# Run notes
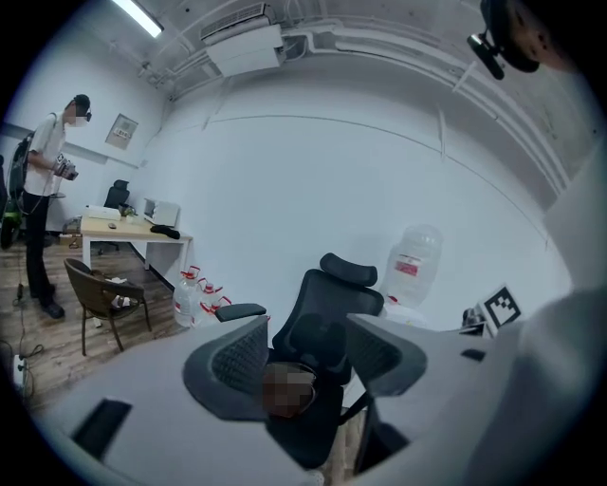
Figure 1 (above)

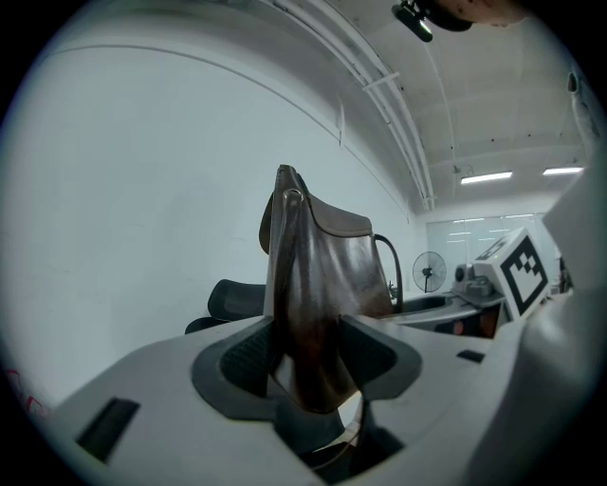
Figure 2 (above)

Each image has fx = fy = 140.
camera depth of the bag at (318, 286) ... 4 inches.
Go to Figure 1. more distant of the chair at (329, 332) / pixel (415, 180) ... Pixel (415, 180).
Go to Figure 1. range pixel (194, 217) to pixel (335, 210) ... 54 inches.
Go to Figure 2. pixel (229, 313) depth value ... 15 inches.
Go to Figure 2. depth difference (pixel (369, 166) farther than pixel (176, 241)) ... 41 inches.
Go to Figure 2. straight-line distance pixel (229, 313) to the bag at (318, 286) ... 16 inches.
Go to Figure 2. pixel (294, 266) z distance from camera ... 4 inches.
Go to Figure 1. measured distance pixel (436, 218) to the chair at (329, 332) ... 44 inches.
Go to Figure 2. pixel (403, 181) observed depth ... 98 inches.
